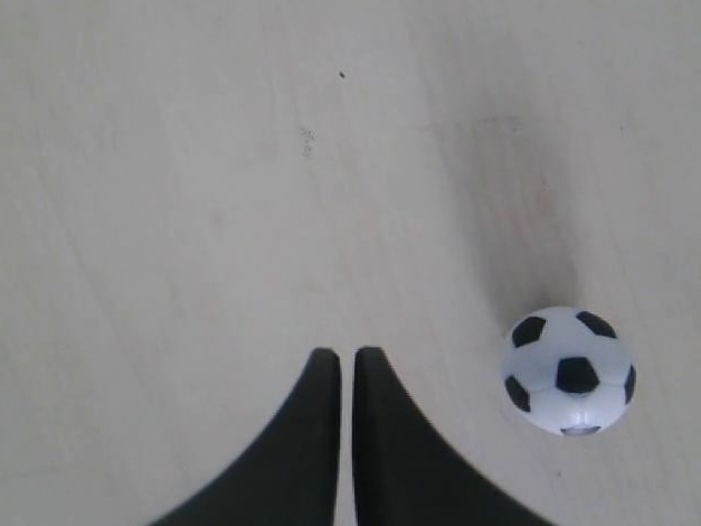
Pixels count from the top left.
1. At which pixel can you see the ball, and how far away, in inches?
(567, 370), 5.6 inches
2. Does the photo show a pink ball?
Nope
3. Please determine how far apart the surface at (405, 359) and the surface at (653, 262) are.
3.2 inches
